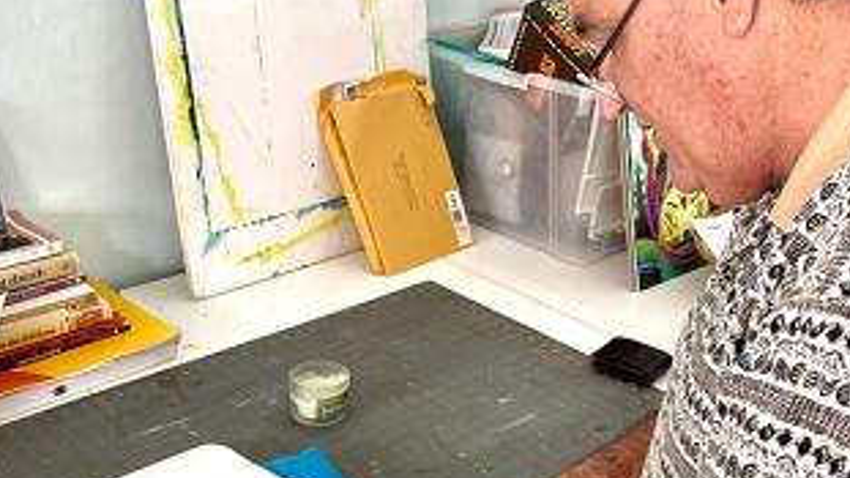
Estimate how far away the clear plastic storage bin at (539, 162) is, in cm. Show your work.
Endpoints: (432, 37), (622, 250)
Actual size ≈ 39.1 cm
Size in pixels = √((622 − 432)² + (250 − 37)²) = 285 px
Focal length ≈ 1180 px
Distance = focal length × actual size / size in pixels = 1180 × 39.1 / 285 = 161.9 cm
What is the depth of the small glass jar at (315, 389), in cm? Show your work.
Endpoints: (319, 359), (319, 427)
Actual size ≈ 7.1 cm
Size in pixels = 427 − 359 = 68 px
Distance = focal length × actual size / size in pixels = 1180 × 7.1 / 68 = 123.2 cm
